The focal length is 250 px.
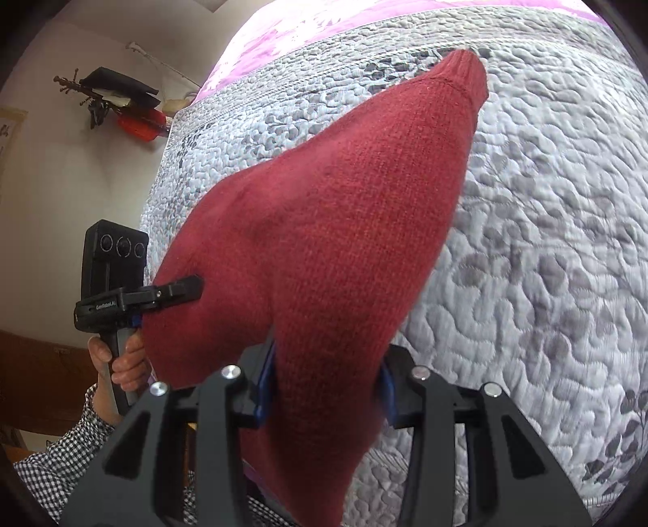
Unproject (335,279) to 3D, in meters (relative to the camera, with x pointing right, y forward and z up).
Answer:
(0.003, 0.087, -0.004)

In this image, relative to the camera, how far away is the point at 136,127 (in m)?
1.415

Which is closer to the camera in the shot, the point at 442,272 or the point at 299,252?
the point at 299,252

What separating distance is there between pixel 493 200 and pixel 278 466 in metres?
0.245

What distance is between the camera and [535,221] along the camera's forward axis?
14.6 cm

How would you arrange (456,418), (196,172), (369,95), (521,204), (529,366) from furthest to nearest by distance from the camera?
1. (196,172)
2. (369,95)
3. (521,204)
4. (529,366)
5. (456,418)

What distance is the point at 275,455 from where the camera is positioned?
9.5 cm

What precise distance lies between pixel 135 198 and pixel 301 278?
2.518m

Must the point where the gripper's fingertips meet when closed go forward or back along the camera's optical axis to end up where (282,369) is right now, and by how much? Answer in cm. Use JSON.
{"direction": "back", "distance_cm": 4.0}

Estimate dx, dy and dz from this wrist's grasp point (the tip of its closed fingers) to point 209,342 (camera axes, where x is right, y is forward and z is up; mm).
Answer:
(-83, 27, -17)

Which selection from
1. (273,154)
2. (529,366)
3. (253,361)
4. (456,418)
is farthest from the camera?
(273,154)

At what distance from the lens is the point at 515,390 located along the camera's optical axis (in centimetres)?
12.6

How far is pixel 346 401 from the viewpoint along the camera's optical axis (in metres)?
0.085

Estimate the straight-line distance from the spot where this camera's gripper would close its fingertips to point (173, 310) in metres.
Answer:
0.136

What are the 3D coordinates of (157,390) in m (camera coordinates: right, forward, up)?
(-0.057, 0.062, -0.042)

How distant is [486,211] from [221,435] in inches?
8.81

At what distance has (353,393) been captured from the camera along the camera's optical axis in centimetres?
8.5

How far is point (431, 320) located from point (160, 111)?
8.790 ft

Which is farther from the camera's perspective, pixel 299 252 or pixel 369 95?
pixel 369 95

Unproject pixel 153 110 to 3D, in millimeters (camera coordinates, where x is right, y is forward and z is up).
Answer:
(-1490, 1435, 1342)

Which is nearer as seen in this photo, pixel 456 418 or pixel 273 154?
pixel 456 418

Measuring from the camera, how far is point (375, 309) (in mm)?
85

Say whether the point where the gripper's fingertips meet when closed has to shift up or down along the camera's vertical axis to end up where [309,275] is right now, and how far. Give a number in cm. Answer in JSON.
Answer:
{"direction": "up", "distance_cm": 3.3}

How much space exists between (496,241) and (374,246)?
0.460 feet

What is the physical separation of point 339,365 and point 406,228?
5.6cm

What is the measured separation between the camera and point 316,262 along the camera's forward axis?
0.091 metres

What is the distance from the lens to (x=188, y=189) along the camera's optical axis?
468 millimetres
